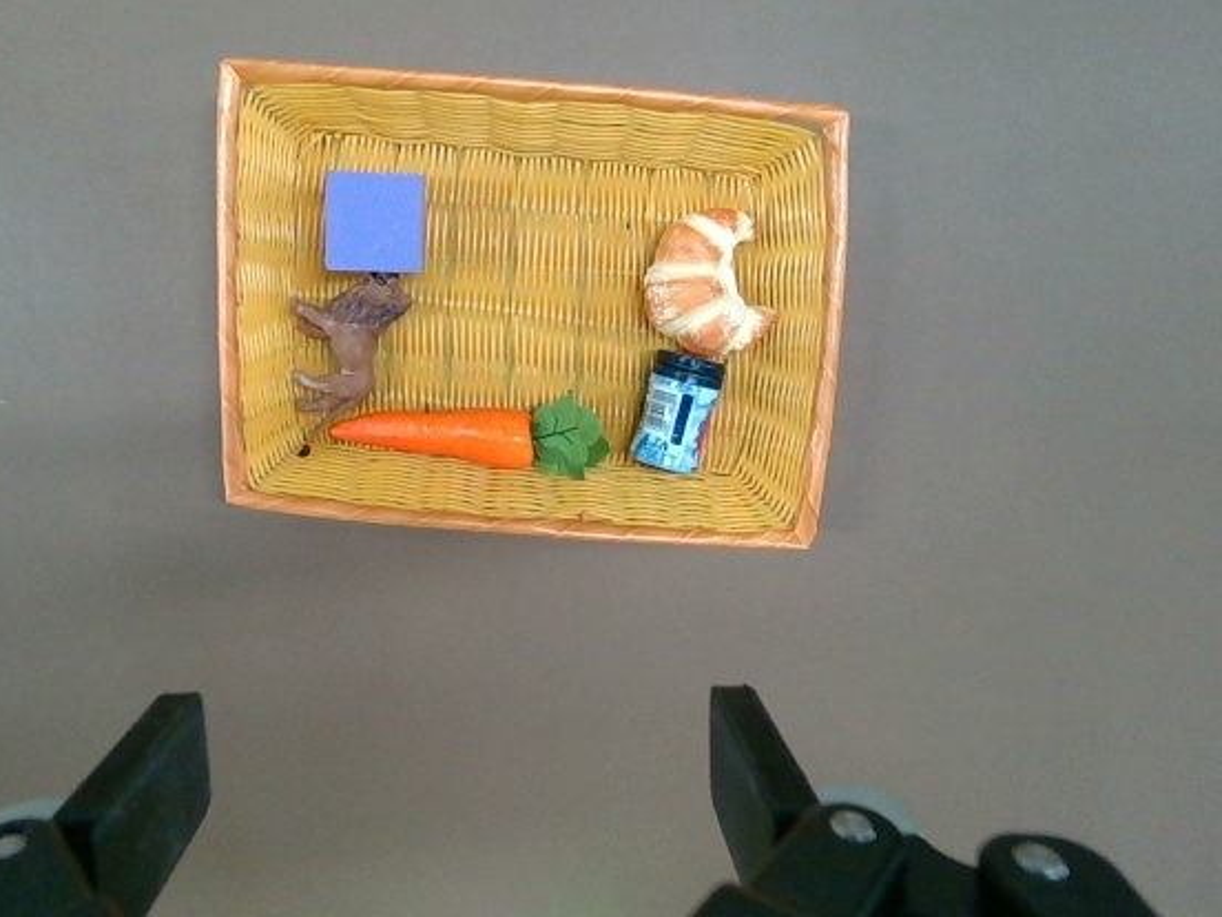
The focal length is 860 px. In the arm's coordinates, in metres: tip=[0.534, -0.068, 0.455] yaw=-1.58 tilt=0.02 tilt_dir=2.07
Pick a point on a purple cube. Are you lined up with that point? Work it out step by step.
Purple cube: at (373, 207)
Going straight down, the gripper lands at: (510, 393)
Gap right in the image: about -0.081 m
Gap up in the image: about 0.125 m
Image right, in the arm's axes = (cos(yaw), sin(yaw)) = (cos(-1.58), sin(-1.58)) = (-0.009, -1.000)
Image up, in the arm's axes = (-sin(yaw), cos(yaw)) = (1.000, -0.009)
Move = gap right * image right + gap up * image up = -0.081 * (-0.009, -1.000) + 0.125 * (1.000, -0.009) = (0.126, 0.080) m
New position = tip + move = (0.534, -0.068) + (0.126, 0.080) = (0.660, 0.012) m
Length of the move = sqrt(0.126^2 + 0.080^2) = 0.149 m
Lined up (within 0.02 m)? 0.149 >= 0.02, so no
